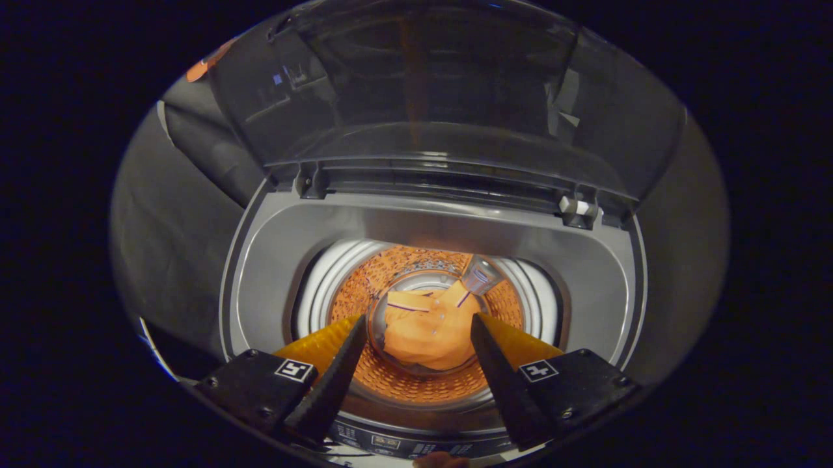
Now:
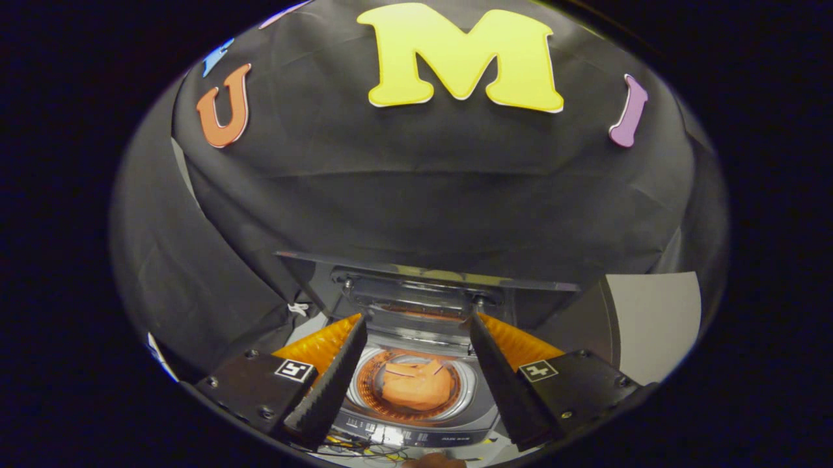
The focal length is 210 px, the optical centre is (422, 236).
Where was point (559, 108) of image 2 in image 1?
out of view
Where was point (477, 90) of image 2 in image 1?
out of view
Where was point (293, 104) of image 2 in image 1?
out of view
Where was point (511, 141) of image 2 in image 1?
out of view
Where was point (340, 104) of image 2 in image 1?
out of view
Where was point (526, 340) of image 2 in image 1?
on the gripper
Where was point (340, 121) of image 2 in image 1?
out of view
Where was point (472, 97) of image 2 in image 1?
out of view
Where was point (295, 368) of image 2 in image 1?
on the gripper
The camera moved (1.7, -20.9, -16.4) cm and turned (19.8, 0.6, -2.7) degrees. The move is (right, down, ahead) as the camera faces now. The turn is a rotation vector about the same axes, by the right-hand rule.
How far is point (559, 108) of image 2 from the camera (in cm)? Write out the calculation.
Match in image 1: out of view, so can't triangulate
Depth by eye ≈ 26.2 cm
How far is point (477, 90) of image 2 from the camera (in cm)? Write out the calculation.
Match in image 1: out of view, so can't triangulate
Depth by eye ≈ 28.0 cm
